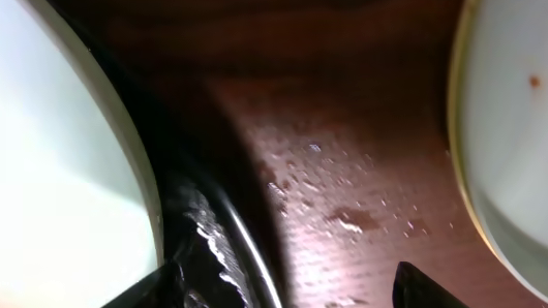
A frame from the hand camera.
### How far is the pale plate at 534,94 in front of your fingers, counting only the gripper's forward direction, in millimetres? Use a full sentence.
For the fingertips to be even with the pale plate at 534,94, the arm must advance 36 mm.

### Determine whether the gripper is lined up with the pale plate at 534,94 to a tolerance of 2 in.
No.

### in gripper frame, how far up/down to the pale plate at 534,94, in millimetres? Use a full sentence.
In the gripper frame, the vertical correction needed to align with the pale plate at 534,94 is 49 mm up.

